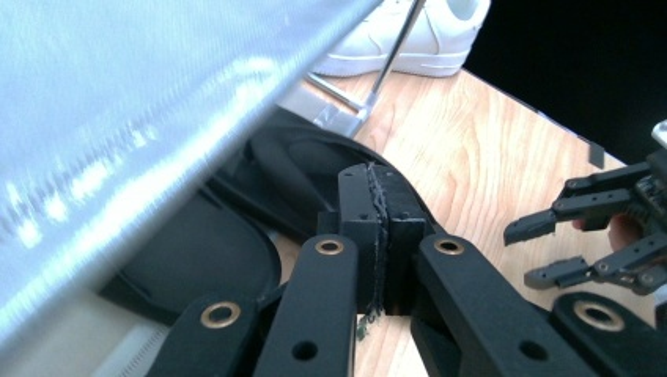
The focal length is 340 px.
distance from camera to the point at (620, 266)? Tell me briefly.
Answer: Estimated at 22.4cm.
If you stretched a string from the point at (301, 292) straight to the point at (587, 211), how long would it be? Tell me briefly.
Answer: About 28.7cm.
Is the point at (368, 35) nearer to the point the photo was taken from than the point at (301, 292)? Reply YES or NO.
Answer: NO
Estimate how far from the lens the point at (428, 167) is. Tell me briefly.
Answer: 38.2cm or so.
